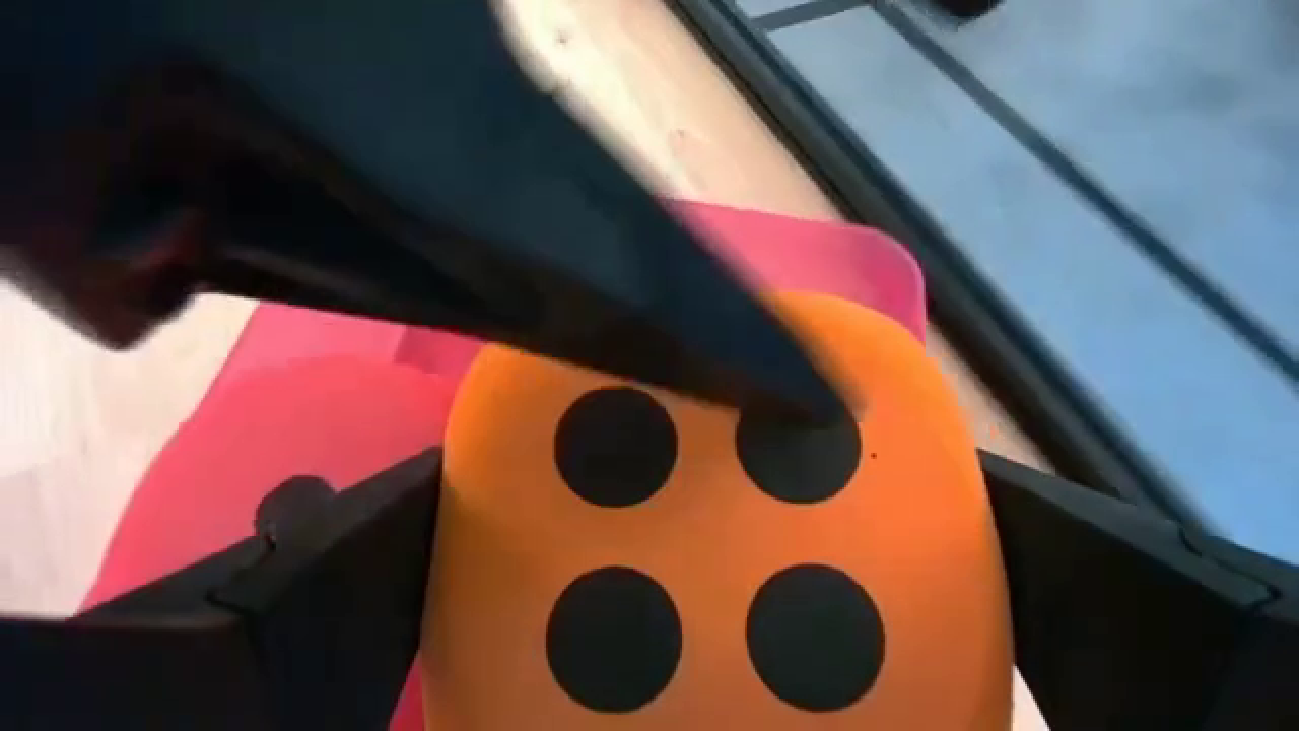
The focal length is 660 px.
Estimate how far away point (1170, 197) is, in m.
1.45
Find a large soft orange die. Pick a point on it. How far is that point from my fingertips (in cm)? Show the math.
Where the fingertips would meet: pixel (711, 479), depth ≈ 10.9 cm
Large soft orange die: pixel (719, 569), depth ≈ 8.8 cm
Ahead = object depth − fingertip depth = 8.8 − 10.9 = -2.1 cm
Right of the fingertips ≈ -0.1 cm
Down from the fingertips ≈ 0.9 cm
Total distance = √(ahead² + right² + down²) = √((-2.1)² + (-0.1)² + 0.9²) = 2.3 cm
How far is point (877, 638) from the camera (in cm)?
8.6
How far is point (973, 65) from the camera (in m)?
1.67
